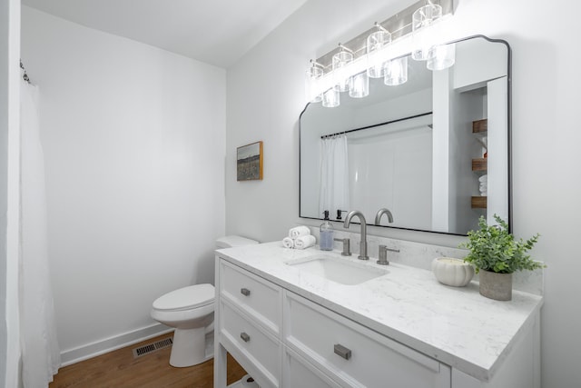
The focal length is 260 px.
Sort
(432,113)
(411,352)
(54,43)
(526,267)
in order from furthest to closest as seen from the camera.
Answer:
(54,43)
(432,113)
(526,267)
(411,352)

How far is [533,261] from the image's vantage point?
0.84 meters

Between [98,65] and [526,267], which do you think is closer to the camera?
[526,267]

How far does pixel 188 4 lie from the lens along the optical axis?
5.87ft

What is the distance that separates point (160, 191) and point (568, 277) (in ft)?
8.28

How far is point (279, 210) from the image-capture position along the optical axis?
6.64ft

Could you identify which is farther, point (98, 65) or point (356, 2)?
point (98, 65)

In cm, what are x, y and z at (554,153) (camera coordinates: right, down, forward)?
(86, -13, 86)

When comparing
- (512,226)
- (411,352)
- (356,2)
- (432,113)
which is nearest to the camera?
(411,352)

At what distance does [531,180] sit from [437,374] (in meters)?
0.74

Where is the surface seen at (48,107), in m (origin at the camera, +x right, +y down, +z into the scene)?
(-1.70, -0.61, 1.85)

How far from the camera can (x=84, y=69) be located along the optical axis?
6.52ft

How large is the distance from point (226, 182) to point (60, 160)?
1.28 meters

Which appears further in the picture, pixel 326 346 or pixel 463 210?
pixel 463 210

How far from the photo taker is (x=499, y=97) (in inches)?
37.9

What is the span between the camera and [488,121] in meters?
0.99

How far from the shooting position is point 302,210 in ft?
5.90

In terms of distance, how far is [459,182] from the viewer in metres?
1.06

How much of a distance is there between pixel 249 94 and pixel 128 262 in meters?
1.74

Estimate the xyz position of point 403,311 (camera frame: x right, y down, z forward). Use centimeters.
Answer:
(32, 33, 75)

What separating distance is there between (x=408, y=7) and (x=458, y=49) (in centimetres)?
33

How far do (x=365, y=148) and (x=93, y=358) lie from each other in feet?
7.96

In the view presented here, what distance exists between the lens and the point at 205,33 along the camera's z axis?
2.10 meters
